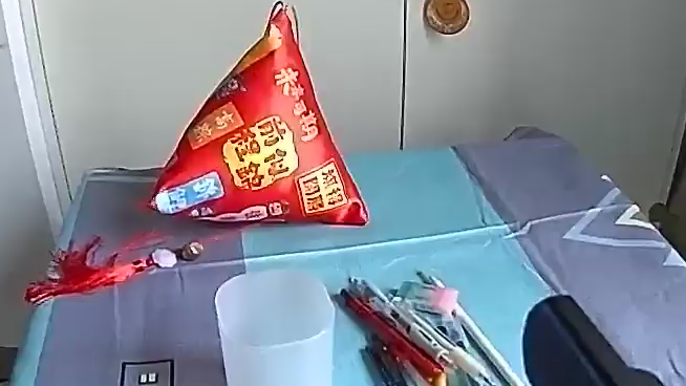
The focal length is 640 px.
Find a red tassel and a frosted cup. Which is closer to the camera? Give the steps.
Red tassel: at (77, 273), depth ≈ 54.9 cm
Frosted cup: at (274, 315), depth ≈ 41.1 cm
Depths: 41.1 < 54.9
Closer: frosted cup
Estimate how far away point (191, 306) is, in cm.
51.2
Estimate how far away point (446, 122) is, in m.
0.959
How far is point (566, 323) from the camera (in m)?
0.093
